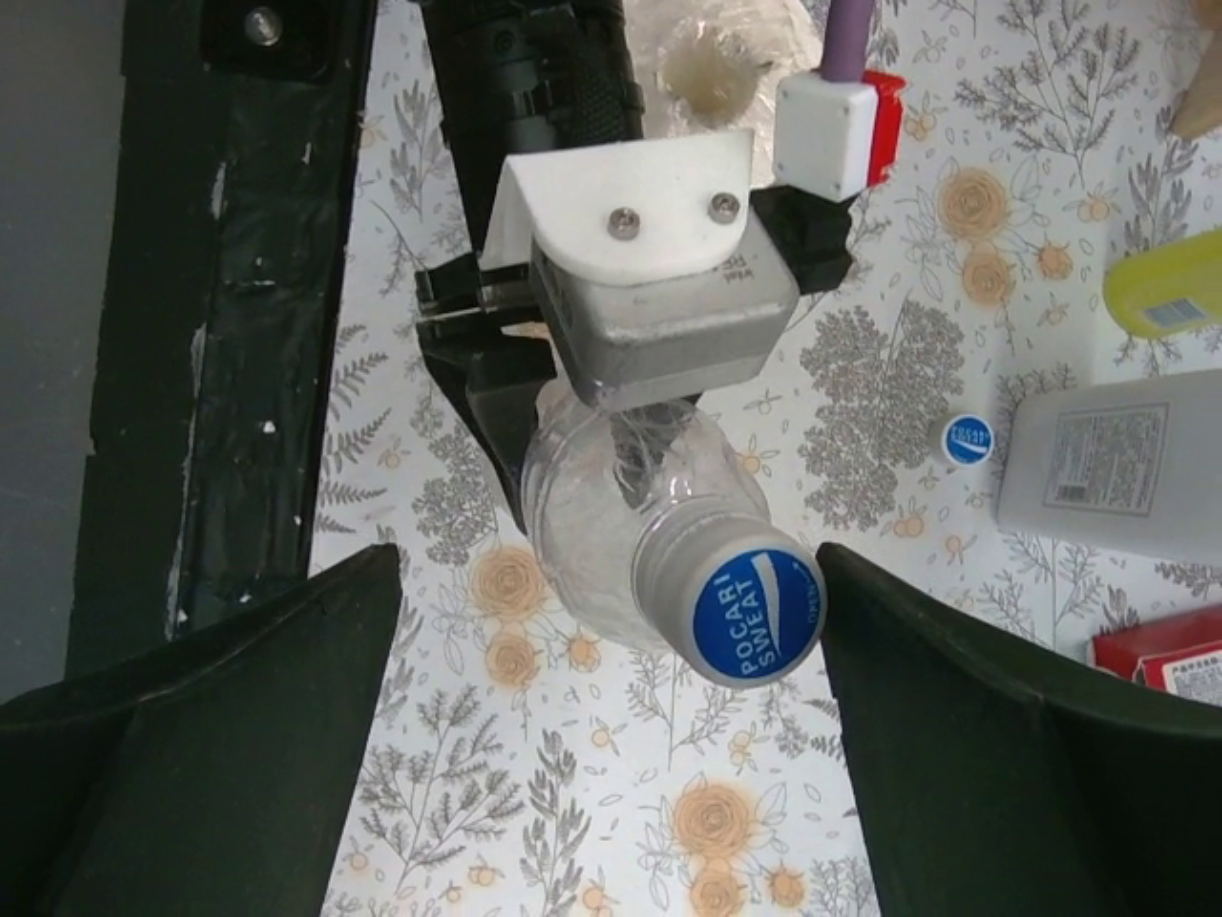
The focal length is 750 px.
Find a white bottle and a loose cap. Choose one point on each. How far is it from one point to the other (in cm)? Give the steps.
White bottle: pixel (1117, 461), depth ≈ 31.9 cm
Loose cap: pixel (969, 440), depth ≈ 39.4 cm
Difference across the image ≈ 3.1 cm
Depth difference = 39.4 - 31.9 = 7.5 cm
Straight-line distance = √(difference across the image² + depth difference²) = √(3.1² + 7.5²) = 8.1 cm
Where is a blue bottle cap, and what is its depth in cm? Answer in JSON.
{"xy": [755, 612], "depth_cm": 13.1}
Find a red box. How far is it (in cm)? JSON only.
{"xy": [1169, 660], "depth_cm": 37.4}
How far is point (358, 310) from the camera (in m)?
0.401
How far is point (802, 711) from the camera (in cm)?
40.9
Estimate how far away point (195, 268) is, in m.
0.400
